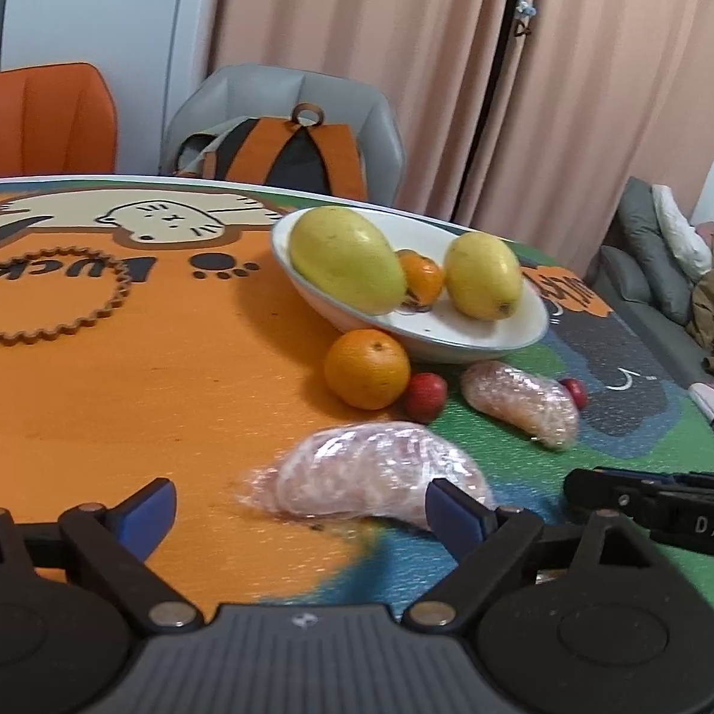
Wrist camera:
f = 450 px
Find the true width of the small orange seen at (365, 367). 4.2 centimetres.
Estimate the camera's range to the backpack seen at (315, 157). 73.3 centimetres.
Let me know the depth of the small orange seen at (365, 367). 21.2 centimetres.
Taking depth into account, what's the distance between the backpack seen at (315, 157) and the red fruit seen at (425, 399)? 65.7 centimetres.
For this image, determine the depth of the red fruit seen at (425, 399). 22.0 centimetres.
